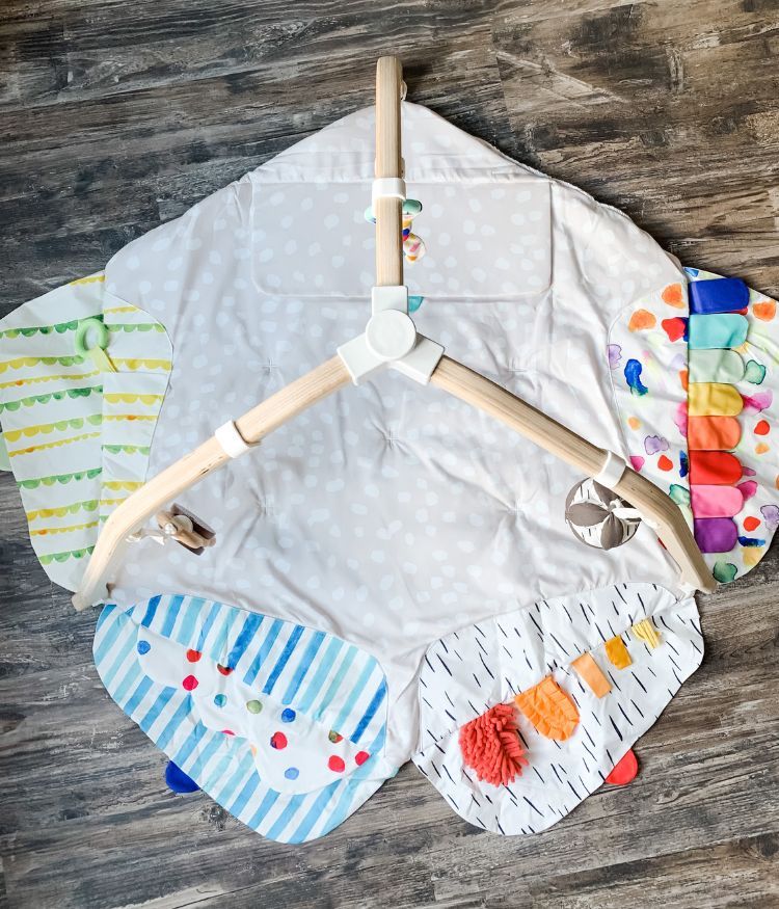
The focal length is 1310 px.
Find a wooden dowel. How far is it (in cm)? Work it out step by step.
Location: (580, 460)
Edge pixels: (442, 358), (715, 581)
Apparent size = sqrt((715 - 442)^2 + (581 - 358)^2) = 353 px
Real size: about 48.2 cm
Depth = focal length * real size / apparent size = 1310 * 48.2 / 353 = 178.9 cm
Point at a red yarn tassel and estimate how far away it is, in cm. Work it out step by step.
Location: (493, 746)
Edge pixels: (490, 709), (498, 784)
Apparent size = sqrt((498 - 490)^2 + (784 - 709)^2) = 75 px
Real size: about 12.9 cm
Depth = focal length * real size / apparent size = 1310 * 12.9 / 75 = 225.3 cm
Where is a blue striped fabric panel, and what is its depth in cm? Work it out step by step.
Location: (268, 672)
Edge pixels: (100, 620), (386, 778)
Apparent size = sqrt((386 - 100)^2 + (778 - 620)^2) = 327 px
Real size: about 55.8 cm
Depth = focal length * real size / apparent size = 1310 * 55.8 / 327 = 223.5 cm
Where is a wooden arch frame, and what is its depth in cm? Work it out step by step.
Location: (441, 379)
Edge pixels: (109, 519), (665, 493)
Apparent size = sqrt((665 - 109)^2 + (519 - 493)^2) = 557 px
Real size: about 78.4 cm
Depth = focal length * real size / apparent size = 1310 * 78.4 / 557 = 184.4 cm
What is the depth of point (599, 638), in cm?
223.8
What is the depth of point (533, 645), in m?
2.224
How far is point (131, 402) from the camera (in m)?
2.296
